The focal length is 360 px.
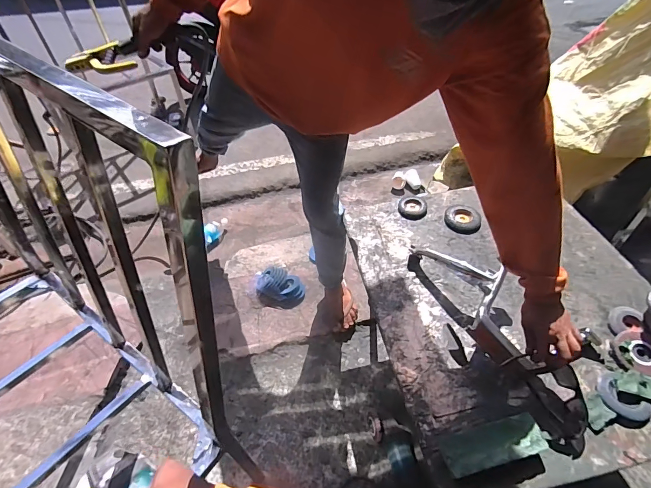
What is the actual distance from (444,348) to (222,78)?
2.743ft

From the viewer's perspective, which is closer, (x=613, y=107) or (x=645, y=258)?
(x=613, y=107)

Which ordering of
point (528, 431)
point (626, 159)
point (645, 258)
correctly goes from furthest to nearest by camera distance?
point (645, 258) → point (626, 159) → point (528, 431)

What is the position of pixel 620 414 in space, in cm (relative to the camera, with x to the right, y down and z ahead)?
(56.1, 32.4, 68.6)

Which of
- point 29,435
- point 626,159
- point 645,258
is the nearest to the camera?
point 29,435

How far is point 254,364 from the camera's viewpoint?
1.22 m

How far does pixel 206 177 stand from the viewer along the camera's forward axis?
2.08 metres

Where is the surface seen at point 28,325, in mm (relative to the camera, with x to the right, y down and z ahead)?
(-1075, 296, 1332)

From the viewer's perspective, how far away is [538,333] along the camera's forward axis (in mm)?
673

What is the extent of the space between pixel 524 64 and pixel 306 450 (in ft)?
3.42

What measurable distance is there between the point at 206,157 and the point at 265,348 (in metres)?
0.79

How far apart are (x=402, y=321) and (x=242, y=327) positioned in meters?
0.65

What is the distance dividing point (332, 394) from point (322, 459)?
0.596 ft

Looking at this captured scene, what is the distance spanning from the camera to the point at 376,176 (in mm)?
2141

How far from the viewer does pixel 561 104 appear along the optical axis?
1276mm

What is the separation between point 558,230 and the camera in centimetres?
64.1

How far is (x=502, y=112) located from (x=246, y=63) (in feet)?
1.79

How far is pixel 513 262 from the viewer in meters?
0.69

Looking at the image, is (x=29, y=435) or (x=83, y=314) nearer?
(x=83, y=314)

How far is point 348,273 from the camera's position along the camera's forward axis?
1390mm

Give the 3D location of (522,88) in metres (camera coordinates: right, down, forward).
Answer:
(0.298, -0.235, 0.546)

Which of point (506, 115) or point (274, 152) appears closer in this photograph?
point (506, 115)

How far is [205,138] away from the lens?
1.28 m
